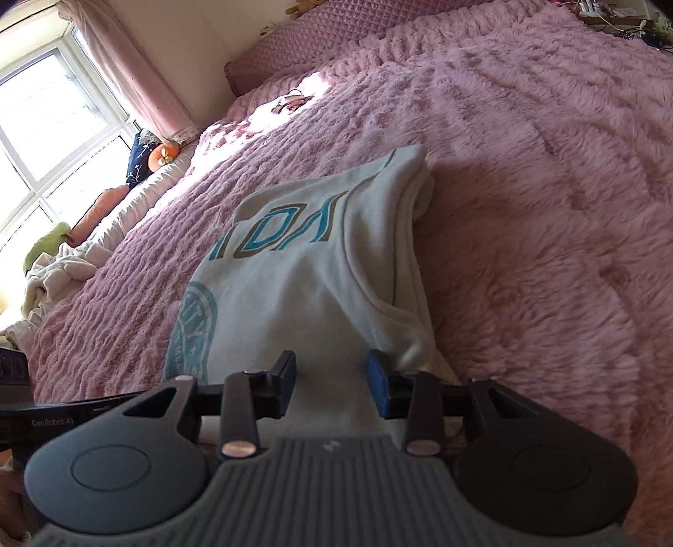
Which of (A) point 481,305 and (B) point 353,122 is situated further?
(B) point 353,122

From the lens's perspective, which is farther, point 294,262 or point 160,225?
point 160,225

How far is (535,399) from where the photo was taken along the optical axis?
0.345ft

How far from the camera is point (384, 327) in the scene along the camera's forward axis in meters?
0.143

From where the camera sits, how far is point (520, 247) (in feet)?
0.527

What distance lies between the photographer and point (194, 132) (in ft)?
5.065

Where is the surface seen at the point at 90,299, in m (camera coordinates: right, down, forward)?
(-0.723, 0.048, 0.742)

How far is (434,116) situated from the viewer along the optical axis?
368 mm

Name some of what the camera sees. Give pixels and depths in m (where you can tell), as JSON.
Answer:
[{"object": "sweatshirt", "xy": [315, 274], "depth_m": 0.188}, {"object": "pink curtain", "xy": [126, 63], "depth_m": 1.176}, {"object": "window", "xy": [46, 126]}]

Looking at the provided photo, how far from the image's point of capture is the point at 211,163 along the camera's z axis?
1253mm

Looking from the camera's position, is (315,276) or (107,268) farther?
(107,268)

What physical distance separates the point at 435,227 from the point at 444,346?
100 millimetres

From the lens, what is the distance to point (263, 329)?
0.612ft

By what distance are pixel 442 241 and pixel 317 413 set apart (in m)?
0.137

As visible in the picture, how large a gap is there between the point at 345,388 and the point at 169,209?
970mm

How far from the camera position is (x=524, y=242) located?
161 mm

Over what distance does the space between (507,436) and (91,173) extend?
257.1 cm

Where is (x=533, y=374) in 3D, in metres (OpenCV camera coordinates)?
(0.087, 0.039, 0.113)
